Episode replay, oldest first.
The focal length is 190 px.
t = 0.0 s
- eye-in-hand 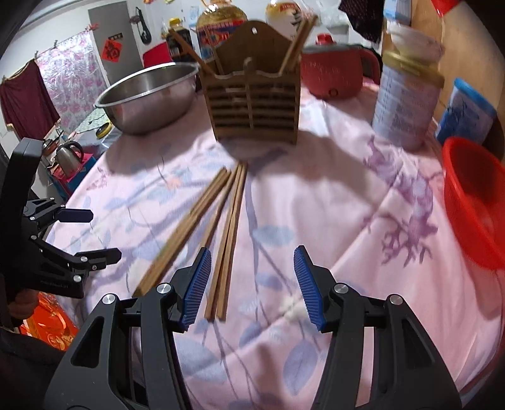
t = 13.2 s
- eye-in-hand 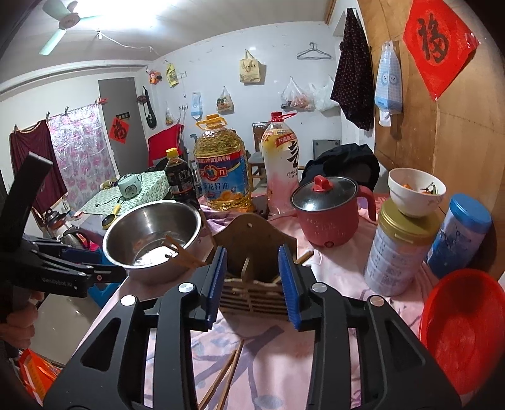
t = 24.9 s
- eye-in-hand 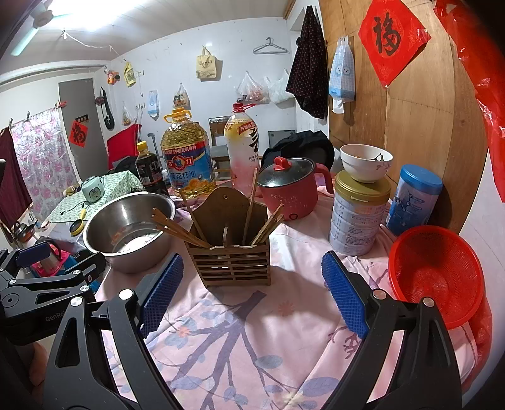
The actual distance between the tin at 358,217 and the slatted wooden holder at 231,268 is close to 11 in.
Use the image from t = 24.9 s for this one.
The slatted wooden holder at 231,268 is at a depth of 13 in.
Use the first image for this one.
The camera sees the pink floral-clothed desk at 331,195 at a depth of 9 in.
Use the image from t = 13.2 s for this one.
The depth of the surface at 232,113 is 95 in.
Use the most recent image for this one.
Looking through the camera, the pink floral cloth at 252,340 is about 11 in away.
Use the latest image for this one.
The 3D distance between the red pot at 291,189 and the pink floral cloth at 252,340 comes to 13 in.
